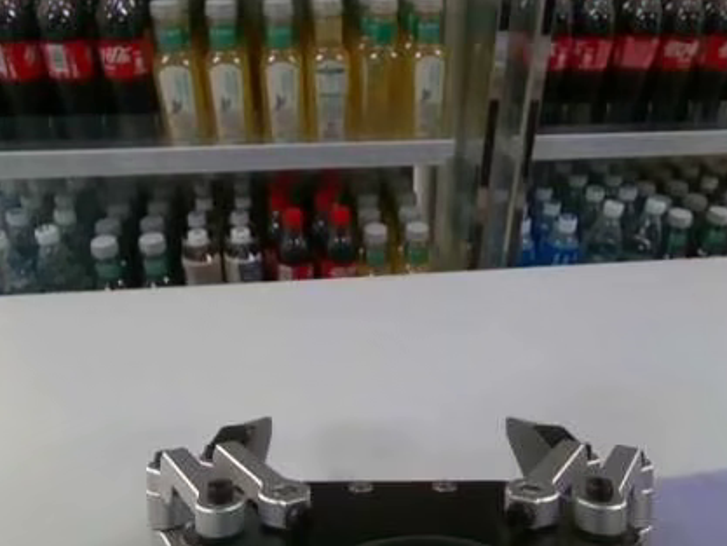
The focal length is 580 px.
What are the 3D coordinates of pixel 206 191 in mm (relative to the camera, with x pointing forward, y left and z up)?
(1067, 291, 151)

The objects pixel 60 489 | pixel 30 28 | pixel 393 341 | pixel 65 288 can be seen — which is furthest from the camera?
pixel 65 288

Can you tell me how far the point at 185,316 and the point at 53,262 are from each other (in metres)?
0.663

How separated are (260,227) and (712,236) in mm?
813

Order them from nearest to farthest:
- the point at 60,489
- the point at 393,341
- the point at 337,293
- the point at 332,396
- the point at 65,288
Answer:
the point at 60,489 → the point at 332,396 → the point at 393,341 → the point at 337,293 → the point at 65,288

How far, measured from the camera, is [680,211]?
3.387ft

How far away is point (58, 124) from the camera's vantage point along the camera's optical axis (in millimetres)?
809

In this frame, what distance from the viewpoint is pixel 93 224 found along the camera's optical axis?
0.960 meters

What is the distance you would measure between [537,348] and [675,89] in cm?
79.9

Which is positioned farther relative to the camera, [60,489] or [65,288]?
[65,288]

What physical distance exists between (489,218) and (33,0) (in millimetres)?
677

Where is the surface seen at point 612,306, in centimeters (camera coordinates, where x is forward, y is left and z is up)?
(35.8, -15.5, -2.1)

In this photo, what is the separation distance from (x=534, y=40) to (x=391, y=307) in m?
0.542

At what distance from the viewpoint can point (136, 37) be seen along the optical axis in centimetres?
77.3

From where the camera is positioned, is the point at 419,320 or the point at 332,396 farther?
the point at 419,320

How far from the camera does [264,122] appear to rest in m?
0.858

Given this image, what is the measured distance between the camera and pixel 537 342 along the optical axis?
323 mm

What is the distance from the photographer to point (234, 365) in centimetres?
30.1

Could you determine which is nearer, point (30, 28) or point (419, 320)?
point (419, 320)

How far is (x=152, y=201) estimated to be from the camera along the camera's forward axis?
1.039 m

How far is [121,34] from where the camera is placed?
76.4 centimetres

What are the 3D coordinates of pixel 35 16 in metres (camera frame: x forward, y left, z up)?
(0.747, 0.427, 0.332)

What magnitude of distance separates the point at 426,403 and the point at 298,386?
6.4 cm
